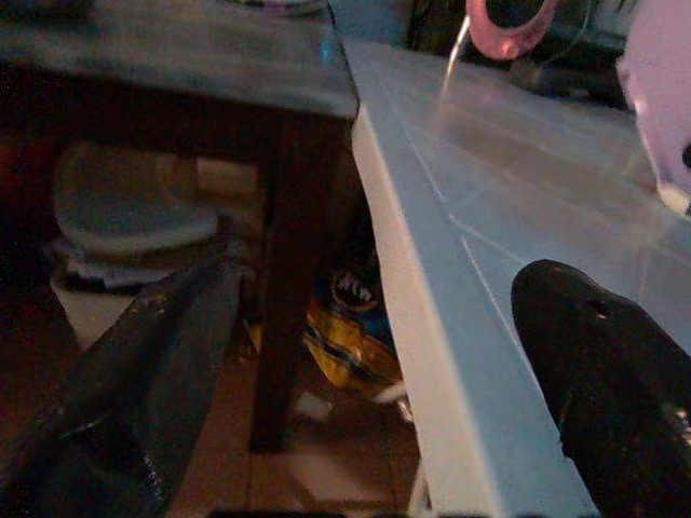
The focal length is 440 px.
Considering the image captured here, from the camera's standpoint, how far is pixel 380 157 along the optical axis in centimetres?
31.2

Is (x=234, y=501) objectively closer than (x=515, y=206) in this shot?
No

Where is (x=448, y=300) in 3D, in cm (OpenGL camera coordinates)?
(4.3, -1.8, -19.3)

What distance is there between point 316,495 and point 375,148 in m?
0.666

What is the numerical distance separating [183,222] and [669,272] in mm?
771

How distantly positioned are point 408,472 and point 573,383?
84.8 centimetres

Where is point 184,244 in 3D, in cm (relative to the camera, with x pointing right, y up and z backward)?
(-31.8, 2.8, -83.6)

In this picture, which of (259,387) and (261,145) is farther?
(259,387)

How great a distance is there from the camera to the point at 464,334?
177 mm

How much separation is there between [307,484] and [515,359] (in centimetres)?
72.1

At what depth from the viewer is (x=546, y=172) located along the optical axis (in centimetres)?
34.6

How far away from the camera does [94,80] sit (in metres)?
0.366

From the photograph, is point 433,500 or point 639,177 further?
point 639,177

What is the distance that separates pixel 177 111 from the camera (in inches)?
15.44

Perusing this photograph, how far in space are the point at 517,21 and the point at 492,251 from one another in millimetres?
559

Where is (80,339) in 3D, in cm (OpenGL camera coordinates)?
(-51.8, -15.5, -83.4)

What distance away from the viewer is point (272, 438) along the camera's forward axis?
77.5cm

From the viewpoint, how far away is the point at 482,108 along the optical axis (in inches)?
18.51

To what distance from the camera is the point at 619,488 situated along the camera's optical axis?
0.212ft

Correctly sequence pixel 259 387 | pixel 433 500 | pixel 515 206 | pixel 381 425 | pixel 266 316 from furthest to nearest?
pixel 381 425
pixel 259 387
pixel 266 316
pixel 515 206
pixel 433 500

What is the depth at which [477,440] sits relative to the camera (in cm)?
14.1

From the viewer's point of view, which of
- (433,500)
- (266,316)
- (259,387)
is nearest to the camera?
(433,500)

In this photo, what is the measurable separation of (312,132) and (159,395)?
1.247 feet
